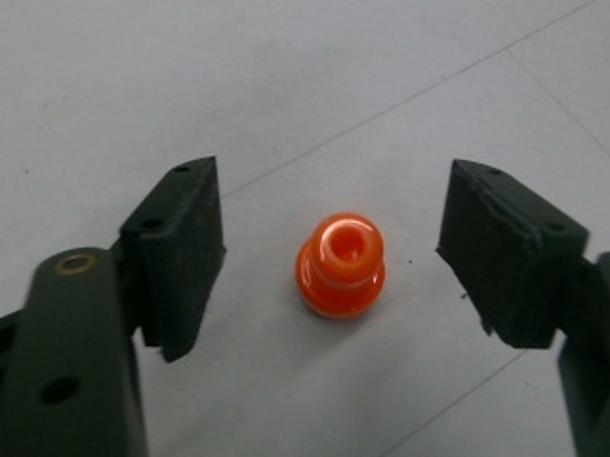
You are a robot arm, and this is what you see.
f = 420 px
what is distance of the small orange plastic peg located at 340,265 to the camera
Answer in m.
About 0.110 m
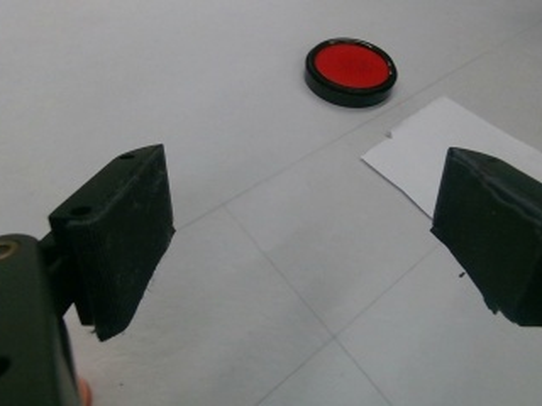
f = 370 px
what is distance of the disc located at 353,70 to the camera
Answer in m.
About 0.268 m
